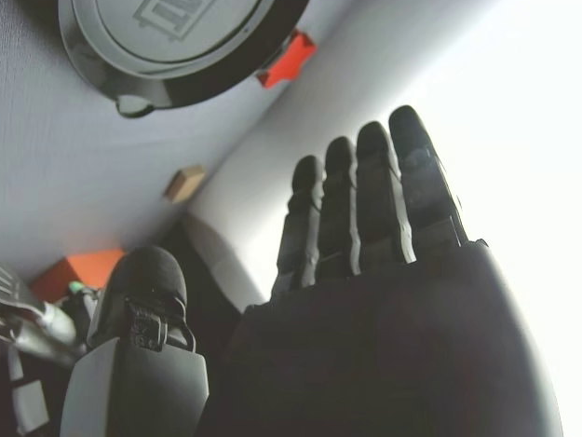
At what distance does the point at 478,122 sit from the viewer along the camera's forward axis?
1.023ft

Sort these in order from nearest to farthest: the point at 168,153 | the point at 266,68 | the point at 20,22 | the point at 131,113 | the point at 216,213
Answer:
the point at 20,22, the point at 131,113, the point at 266,68, the point at 168,153, the point at 216,213

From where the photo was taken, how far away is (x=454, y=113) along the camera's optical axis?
0.316 metres

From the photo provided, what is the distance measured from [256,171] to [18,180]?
10.01 inches

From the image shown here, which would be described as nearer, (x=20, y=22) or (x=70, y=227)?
(x=20, y=22)

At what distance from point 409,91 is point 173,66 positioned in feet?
0.754

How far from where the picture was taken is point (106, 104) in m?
0.224

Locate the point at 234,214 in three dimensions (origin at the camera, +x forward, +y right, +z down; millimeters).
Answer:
(483, -88, -5)

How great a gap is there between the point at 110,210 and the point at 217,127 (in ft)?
0.509

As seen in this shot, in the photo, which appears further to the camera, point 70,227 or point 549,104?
point 70,227

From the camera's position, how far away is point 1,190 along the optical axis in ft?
0.761

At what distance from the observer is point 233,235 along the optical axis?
1.639 feet

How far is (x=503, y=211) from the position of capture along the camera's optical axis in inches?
13.35

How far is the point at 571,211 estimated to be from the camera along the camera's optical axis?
1.008 feet

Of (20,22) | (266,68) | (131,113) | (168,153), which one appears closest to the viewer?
(20,22)

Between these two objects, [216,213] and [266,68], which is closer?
[266,68]

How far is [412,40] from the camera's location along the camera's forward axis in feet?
0.988

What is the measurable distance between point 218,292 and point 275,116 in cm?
38.5

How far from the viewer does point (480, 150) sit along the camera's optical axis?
1.059 ft

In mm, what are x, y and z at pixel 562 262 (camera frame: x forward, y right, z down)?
(331, 316, 51)

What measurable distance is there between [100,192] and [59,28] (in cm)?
20.6

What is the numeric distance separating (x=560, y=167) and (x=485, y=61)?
13.4 cm

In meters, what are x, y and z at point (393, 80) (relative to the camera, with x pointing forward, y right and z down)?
(0.323, 0.108, -0.145)
